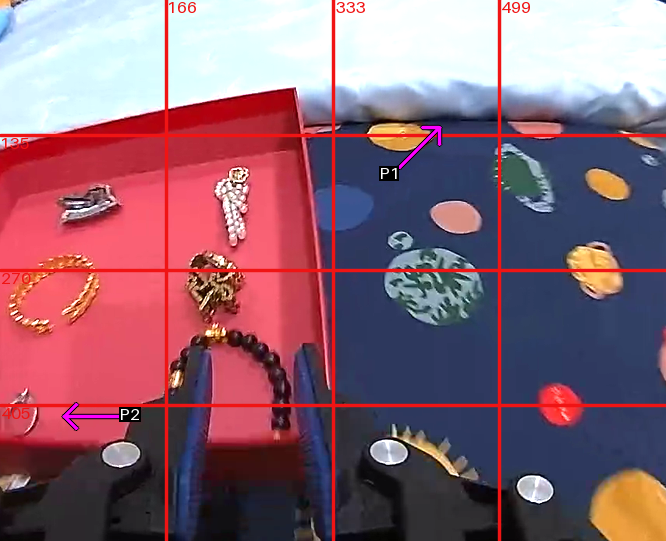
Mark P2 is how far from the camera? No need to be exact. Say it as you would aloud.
Twenty centimetres.

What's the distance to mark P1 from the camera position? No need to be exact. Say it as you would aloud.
Thirty-four centimetres.

